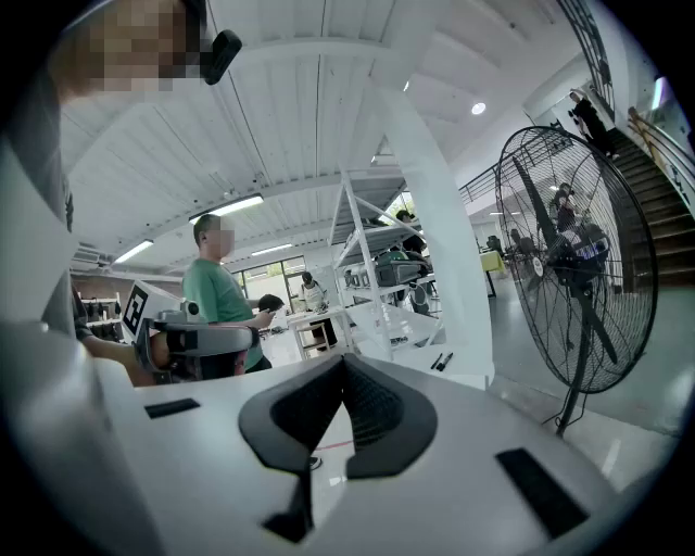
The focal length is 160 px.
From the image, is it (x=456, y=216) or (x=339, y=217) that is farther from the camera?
(x=339, y=217)

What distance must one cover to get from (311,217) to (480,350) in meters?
4.118

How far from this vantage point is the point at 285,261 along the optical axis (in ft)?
15.938

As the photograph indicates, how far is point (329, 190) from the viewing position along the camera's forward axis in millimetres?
2996

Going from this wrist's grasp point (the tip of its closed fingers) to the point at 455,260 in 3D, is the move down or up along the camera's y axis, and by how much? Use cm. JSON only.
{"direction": "up", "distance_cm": 13.7}

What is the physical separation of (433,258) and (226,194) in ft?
7.941

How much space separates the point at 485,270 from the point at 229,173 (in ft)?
13.397

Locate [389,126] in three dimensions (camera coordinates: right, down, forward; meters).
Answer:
(0.350, -1.231, 1.070)

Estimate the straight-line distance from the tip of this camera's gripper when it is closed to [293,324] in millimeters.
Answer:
2238

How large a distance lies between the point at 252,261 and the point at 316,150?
3.961 m

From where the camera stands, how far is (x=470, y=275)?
2.921 feet

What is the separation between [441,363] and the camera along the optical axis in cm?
64.8

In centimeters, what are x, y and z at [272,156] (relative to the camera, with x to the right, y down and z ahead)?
(-100.2, -156.0, 179.6)

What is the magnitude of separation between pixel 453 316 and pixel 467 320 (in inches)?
4.17

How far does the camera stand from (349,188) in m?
1.070

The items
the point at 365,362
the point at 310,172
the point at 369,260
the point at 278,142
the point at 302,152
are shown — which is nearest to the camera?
the point at 365,362

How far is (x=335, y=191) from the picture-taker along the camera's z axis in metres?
3.086

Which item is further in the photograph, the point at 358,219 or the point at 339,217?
the point at 339,217

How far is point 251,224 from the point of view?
3405 mm

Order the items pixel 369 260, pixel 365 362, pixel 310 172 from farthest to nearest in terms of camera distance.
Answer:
pixel 310 172
pixel 369 260
pixel 365 362

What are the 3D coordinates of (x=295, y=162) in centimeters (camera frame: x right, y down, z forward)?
(-74.6, -162.2, 205.3)

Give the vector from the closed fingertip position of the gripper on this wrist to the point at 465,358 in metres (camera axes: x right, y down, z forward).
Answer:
(0.559, 0.345, 0.513)

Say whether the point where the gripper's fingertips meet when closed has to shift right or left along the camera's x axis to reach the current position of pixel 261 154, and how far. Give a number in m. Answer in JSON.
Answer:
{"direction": "left", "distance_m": 1.103}

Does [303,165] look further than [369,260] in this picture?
Yes

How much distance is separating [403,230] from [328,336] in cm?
177.4

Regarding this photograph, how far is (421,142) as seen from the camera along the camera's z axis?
928 mm

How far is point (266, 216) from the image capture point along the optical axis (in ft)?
10.811
